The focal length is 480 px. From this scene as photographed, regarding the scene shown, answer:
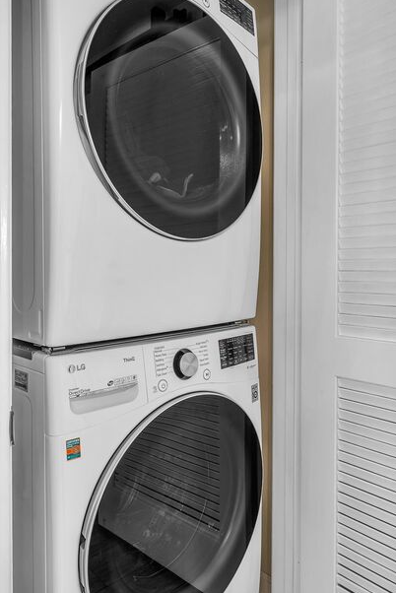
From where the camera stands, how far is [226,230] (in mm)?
1220

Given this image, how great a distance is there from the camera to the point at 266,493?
154 centimetres

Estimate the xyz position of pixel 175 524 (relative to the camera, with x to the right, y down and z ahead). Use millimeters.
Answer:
(-54, 557, 1144)

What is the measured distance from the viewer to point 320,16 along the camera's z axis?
132cm

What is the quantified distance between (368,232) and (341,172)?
19 cm

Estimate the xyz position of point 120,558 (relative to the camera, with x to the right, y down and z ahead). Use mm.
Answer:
(-167, 566, 1014)

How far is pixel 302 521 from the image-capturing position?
4.53 ft

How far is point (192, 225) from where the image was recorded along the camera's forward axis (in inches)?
44.4

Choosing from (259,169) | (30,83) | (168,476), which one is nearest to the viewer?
(30,83)

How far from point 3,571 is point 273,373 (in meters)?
0.91

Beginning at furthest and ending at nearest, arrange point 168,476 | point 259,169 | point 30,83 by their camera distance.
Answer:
point 259,169, point 168,476, point 30,83

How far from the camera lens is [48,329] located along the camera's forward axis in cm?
91

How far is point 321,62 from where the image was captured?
1.33 metres

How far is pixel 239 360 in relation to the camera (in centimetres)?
129

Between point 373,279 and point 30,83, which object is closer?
point 30,83

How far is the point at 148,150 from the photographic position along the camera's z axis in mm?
1022

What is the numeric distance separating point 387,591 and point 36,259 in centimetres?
117

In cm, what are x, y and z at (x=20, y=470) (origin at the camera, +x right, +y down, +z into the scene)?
(-36, 35, 96)

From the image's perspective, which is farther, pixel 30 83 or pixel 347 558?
pixel 347 558

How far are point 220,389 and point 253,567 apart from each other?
0.57 m

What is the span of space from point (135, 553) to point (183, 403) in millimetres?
346

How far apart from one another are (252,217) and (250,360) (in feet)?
1.29

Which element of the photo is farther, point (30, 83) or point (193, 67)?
point (193, 67)
